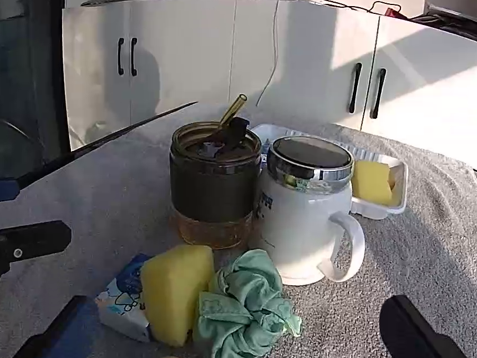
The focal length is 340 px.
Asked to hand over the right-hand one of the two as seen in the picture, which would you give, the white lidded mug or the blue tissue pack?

the white lidded mug

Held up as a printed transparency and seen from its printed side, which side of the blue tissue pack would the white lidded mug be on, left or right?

right

